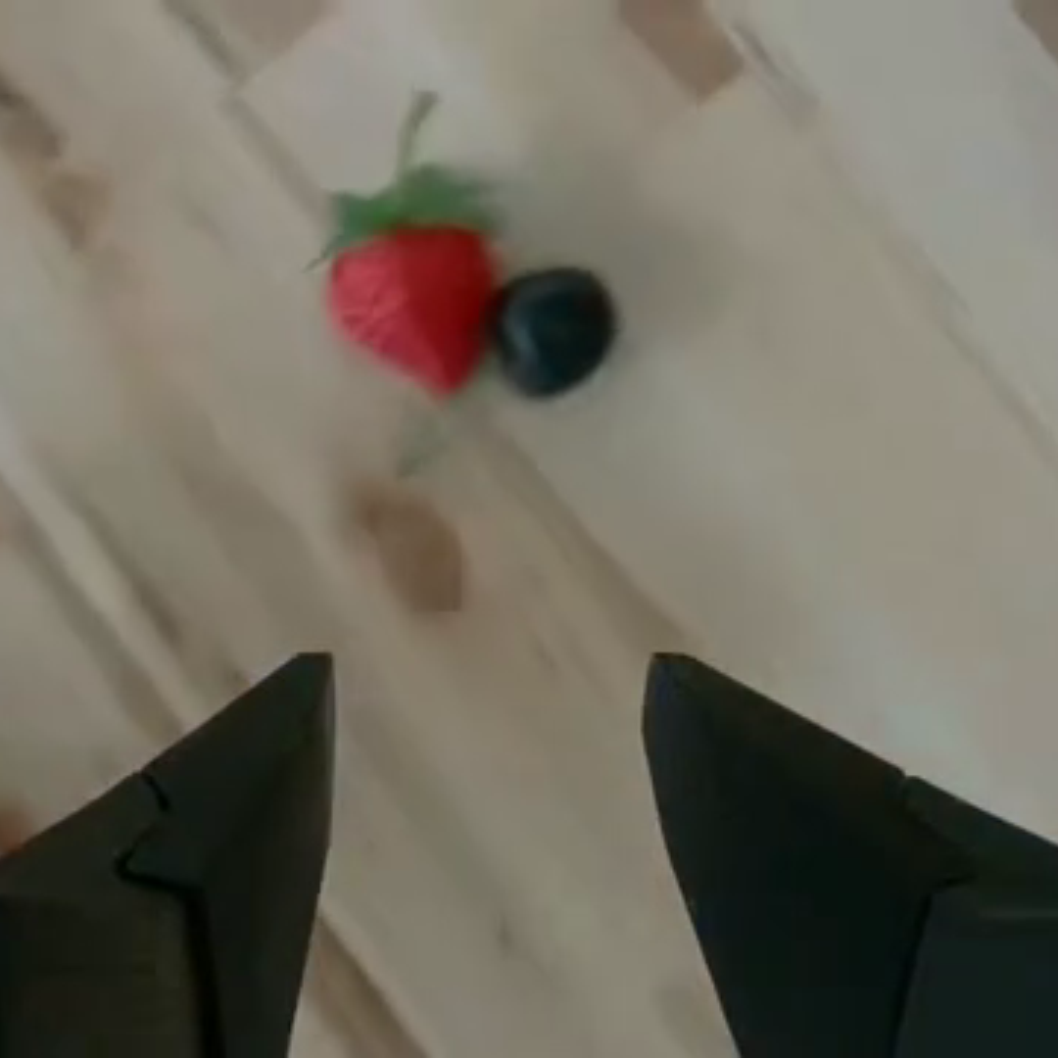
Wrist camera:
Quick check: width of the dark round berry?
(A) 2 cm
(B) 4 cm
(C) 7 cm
A
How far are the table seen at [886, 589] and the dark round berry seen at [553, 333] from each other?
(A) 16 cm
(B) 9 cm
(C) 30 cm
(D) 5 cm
B
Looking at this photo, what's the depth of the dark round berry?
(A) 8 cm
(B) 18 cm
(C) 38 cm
B
